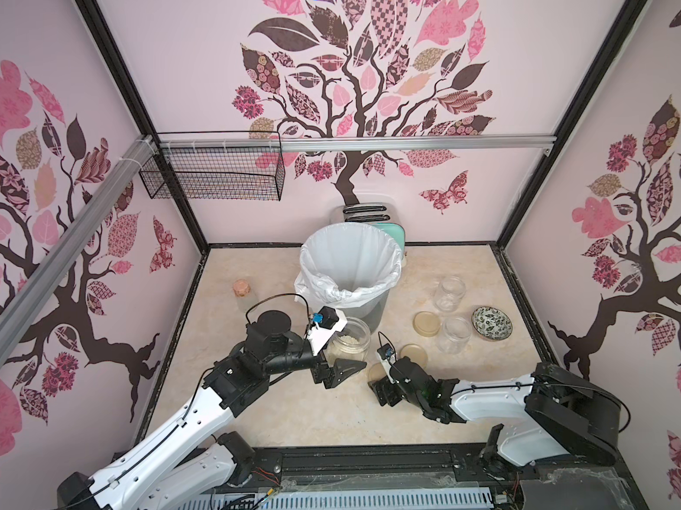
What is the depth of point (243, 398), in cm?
50.1
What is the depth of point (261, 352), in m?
0.51
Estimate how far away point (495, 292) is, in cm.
109.8
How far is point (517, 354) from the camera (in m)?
0.95
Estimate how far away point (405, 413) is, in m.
0.84
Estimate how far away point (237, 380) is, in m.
0.51
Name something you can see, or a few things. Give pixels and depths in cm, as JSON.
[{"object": "mint green toaster", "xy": [384, 216], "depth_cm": 107.6}]
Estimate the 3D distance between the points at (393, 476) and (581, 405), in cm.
45.8
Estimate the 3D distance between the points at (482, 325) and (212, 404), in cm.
82.5
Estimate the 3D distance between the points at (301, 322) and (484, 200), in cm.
80.3
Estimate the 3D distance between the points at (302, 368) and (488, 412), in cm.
34.7
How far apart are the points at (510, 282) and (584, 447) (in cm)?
80.9
